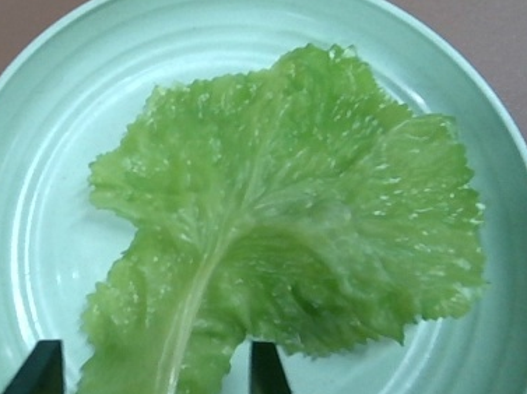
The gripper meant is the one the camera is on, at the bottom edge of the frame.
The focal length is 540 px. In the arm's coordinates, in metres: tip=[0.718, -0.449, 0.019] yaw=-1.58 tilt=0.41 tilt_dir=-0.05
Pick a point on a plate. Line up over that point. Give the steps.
Plate: pixel (24, 246)
Where the gripper would land: (154, 388)
Offset right in the image: about -0.045 m
Offset up in the image: about 0.047 m
Image right, in the arm's axes = (cos(yaw), sin(yaw)) = (cos(-1.58), sin(-1.58)) = (-0.009, -1.000)
Image up, in the arm's axes = (-sin(yaw), cos(yaw)) = (1.000, -0.009)
Move = offset right * image right + offset up * image up = -0.045 * (-0.009, -1.000) + 0.047 * (1.000, -0.009) = (0.047, 0.045) m
New position = tip + move = (0.718, -0.449) + (0.047, 0.045) = (0.765, -0.404) m
Distance to move = sqrt(0.047^2 + 0.045^2) = 0.065 m
Lined up already (within 0.02 m)? 0.065 >= 0.02, so no
